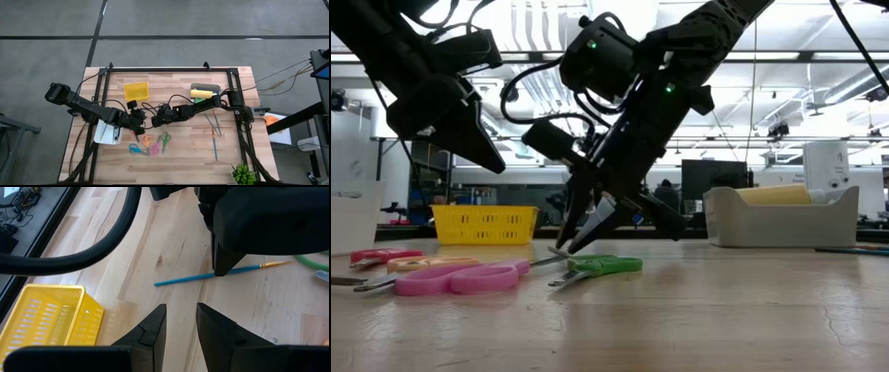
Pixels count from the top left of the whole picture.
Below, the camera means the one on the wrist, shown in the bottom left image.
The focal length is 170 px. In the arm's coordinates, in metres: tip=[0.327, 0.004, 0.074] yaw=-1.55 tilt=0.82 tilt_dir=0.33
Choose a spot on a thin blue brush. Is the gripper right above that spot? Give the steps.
Thin blue brush: at (190, 278)
Where the gripper would land: (200, 329)
Gap right in the image ~ -0.008 m
Gap up in the image ~ 0.064 m
Image right, in the arm's axes = (cos(yaw), sin(yaw)) = (cos(-1.55), sin(-1.55)) = (0.021, -1.000)
Image up, in the arm's axes = (-sin(yaw), cos(yaw)) = (1.000, 0.021)
Move = gap right * image right + gap up * image up = -0.008 * (0.021, -1.000) + 0.064 * (1.000, 0.021) = (0.064, 0.009) m
New position = tip + move = (0.327, 0.004) + (0.064, 0.009) = (0.391, 0.013) m
Distance to move = sqrt(0.064**2 + 0.009**2) = 0.065 m
Lined up (within 0.02 m)? 0.065 >= 0.02, so no
